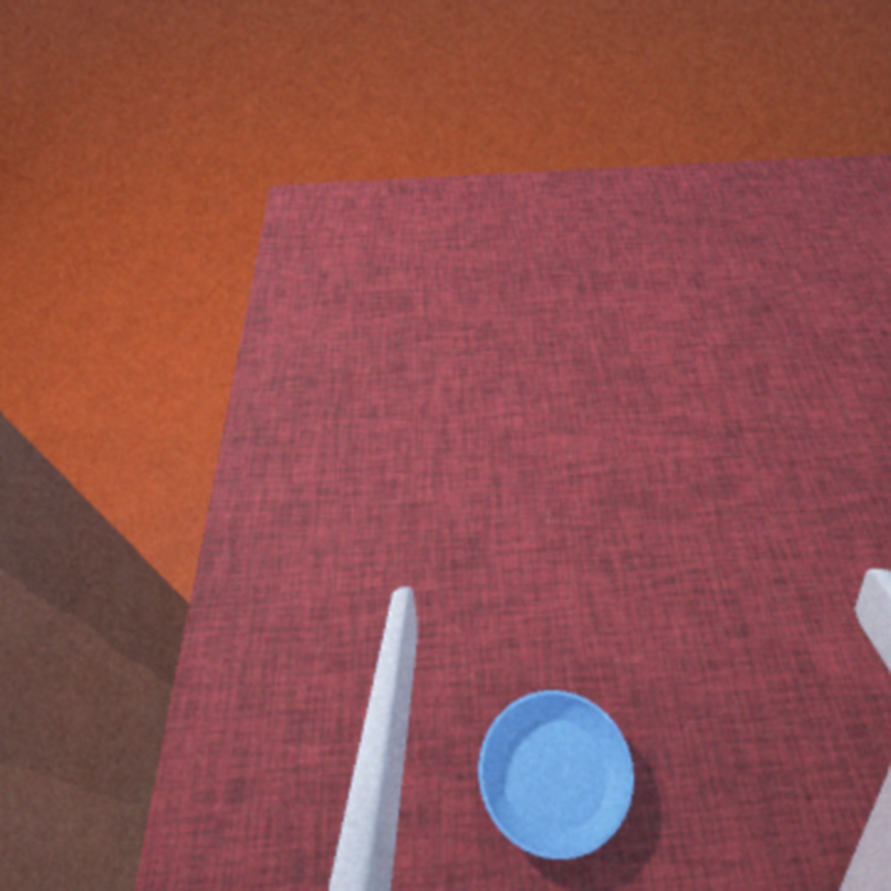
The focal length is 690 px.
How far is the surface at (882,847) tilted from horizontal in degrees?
About 90 degrees.
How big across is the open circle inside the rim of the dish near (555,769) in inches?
About 2 in.
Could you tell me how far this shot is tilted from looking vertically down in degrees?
About 35 degrees.
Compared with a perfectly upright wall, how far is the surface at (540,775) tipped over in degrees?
About 90 degrees.
